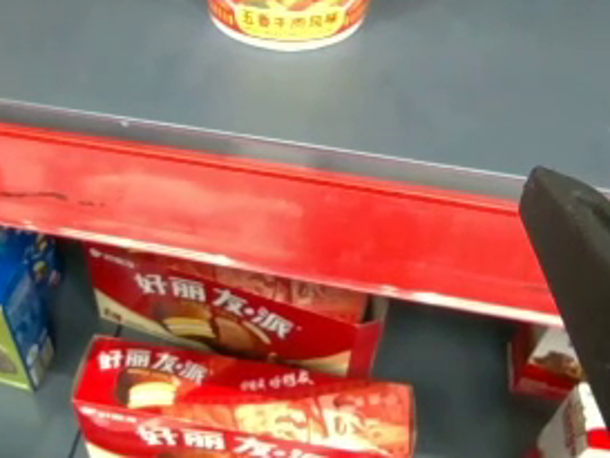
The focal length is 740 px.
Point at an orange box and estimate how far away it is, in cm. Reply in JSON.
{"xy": [246, 316], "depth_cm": 60.9}
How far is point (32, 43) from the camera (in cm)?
30.9
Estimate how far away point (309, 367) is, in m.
0.616
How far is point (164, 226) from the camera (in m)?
0.283
